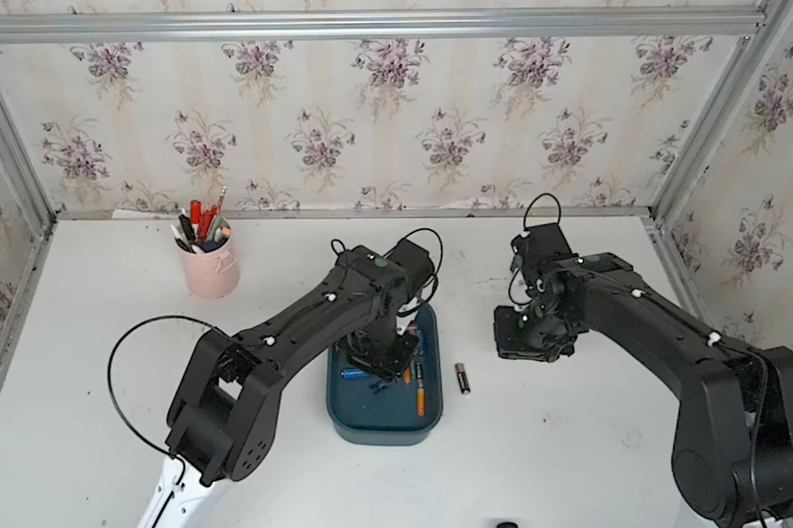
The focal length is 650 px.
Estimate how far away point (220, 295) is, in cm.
110.1
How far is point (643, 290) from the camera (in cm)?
63.5
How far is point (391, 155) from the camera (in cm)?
118.7
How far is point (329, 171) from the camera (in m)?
1.210
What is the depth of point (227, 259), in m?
1.040
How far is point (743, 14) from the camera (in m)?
0.961
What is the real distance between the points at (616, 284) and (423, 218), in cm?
61.7
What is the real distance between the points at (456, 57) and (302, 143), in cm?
30.2
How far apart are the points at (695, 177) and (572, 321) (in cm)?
66.8
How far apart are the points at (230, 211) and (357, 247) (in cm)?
54.5
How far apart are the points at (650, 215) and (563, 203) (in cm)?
17.1
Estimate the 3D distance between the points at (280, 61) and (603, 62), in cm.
52.0
